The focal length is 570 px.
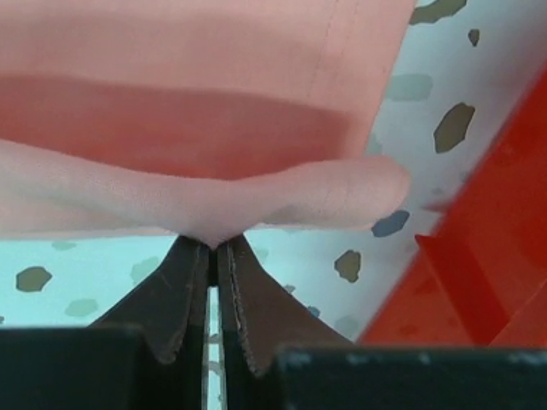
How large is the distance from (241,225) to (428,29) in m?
0.09

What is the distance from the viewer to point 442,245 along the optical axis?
0.711 feet

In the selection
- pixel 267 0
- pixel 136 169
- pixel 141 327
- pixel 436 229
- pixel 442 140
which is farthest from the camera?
pixel 436 229

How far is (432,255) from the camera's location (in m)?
0.21

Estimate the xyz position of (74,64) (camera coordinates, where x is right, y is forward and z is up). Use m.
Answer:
(-0.059, 0.160, 0.042)

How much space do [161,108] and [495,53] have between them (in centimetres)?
10.9

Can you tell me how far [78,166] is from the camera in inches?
5.68

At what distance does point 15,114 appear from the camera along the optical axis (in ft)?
0.54

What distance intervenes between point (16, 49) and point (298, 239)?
0.405 ft

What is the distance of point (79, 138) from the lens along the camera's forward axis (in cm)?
17.4

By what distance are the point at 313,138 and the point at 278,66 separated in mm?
30

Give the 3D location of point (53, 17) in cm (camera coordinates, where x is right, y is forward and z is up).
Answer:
(-6.2, 15.1, 5.3)

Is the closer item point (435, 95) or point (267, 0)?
point (267, 0)

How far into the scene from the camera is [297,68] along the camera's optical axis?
6.91 inches

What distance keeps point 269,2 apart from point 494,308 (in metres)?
0.11

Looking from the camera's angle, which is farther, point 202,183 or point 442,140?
point 442,140

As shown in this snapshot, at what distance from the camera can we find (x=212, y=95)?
0.576ft

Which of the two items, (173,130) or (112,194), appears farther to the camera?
(173,130)

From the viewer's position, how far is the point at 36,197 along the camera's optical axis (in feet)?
0.50

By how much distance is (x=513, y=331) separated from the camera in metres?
0.16

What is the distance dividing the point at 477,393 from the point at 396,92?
16.5cm

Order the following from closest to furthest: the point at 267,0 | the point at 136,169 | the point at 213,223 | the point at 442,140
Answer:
the point at 213,223
the point at 267,0
the point at 136,169
the point at 442,140

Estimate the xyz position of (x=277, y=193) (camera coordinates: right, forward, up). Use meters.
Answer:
(0.001, 0.148, 0.003)
